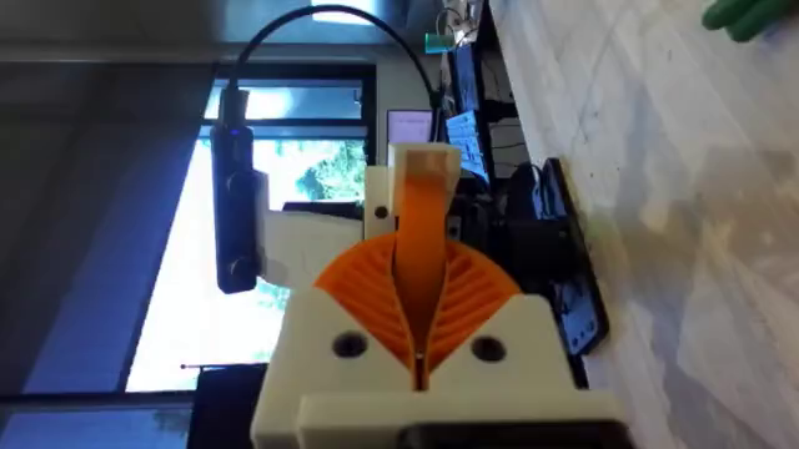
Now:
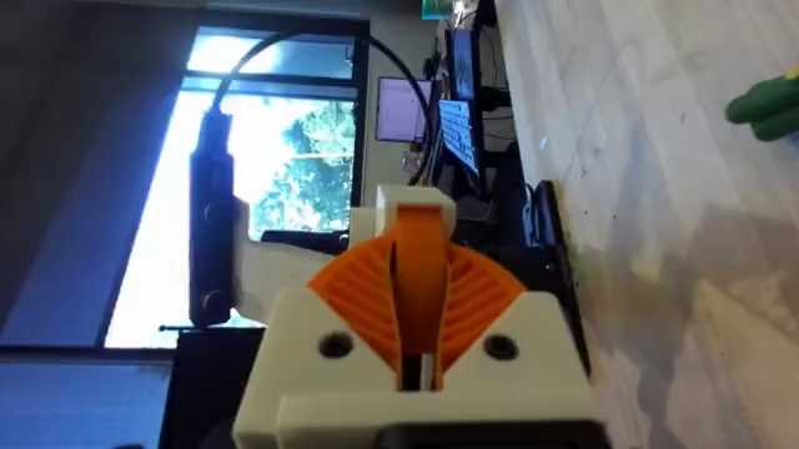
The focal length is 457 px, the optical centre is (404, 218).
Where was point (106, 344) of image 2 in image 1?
[127, 389]
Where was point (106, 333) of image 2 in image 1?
[127, 378]
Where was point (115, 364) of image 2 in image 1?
[134, 409]
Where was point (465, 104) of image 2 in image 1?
[470, 113]
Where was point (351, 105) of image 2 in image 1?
[361, 147]
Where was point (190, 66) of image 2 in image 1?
[207, 115]
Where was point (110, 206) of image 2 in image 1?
[131, 251]
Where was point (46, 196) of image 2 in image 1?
[70, 244]
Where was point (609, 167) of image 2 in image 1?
[610, 126]
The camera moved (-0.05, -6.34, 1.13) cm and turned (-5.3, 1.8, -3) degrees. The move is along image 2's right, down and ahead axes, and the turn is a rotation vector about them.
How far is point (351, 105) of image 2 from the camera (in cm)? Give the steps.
Match in image 1: (361, 147)
Lens distortion: small
Without the rotation = (361, 147) rotated by (5.3, -1.8, 3) degrees = (350, 100)
Parallax in y = 100 - 105 = -5 px, too small to triangulate
Depth by eye ≈ 324.7 cm
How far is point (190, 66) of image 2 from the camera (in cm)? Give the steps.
Match in image 1: (207, 115)
Lens distortion: small
Without the rotation = (207, 115) rotated by (5.3, -1.8, 3) degrees = (191, 57)
Parallax in y = 57 - 66 = -9 px, too small to triangulate
Depth by eye ≈ 298.0 cm
